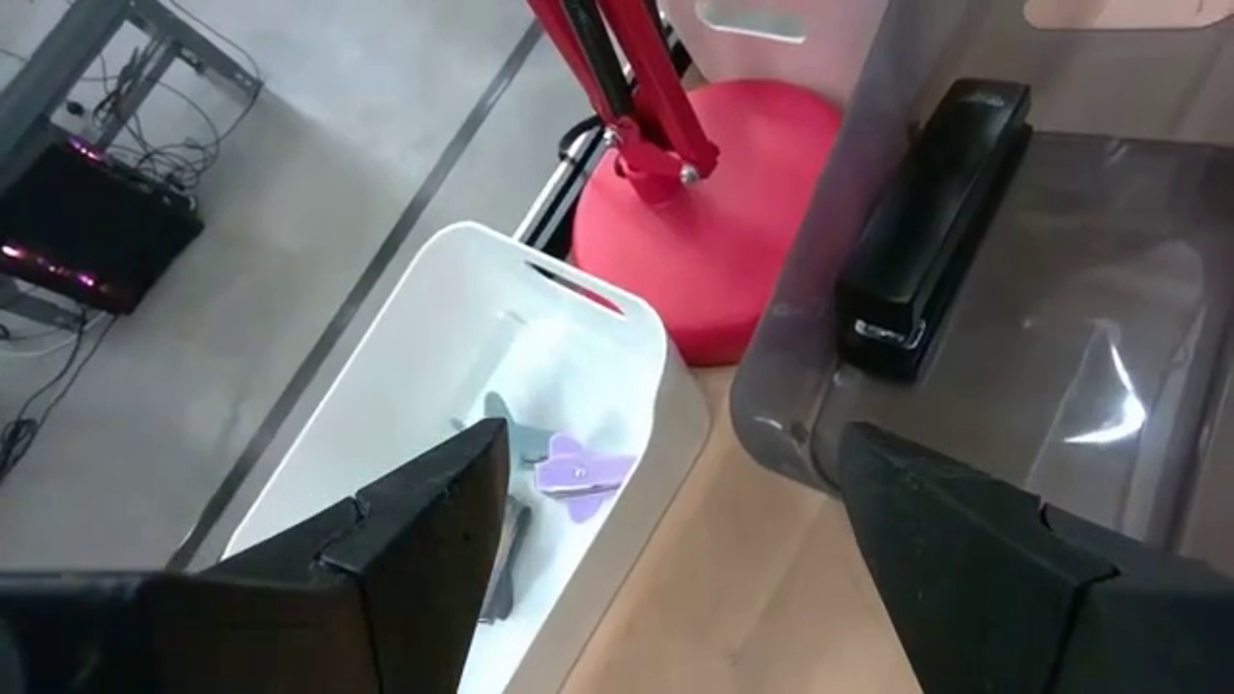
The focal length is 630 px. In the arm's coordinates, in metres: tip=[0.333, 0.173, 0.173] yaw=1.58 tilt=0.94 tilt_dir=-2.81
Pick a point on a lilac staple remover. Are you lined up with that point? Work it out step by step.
Lilac staple remover: pixel (581, 469)
Spot straight below the gripper: (819, 599)
Gap right in the picture ≈ -0.083 m
Gap up in the picture ≈ 0.050 m
Picture right, in the arm's axes = (cos(yaw), sin(yaw)) = (cos(1.58), sin(1.58)) = (-0.009, 1.000)
Picture up, in the arm's axes = (-sin(yaw), cos(yaw)) = (-1.000, -0.009)
Move = gap right * picture right + gap up * picture up = -0.083 * (-0.009, 1.000) + 0.050 * (-1.000, -0.009) = (-0.049, -0.083) m
Goal = tip + move = (0.333, 0.173) + (-0.049, -0.083) = (0.284, 0.090) m
Distance to move = sqrt((-0.049)^2 + (-0.083)^2) = 0.096 m
Lined up (within 0.02 m)? 0.096 >= 0.02, so no
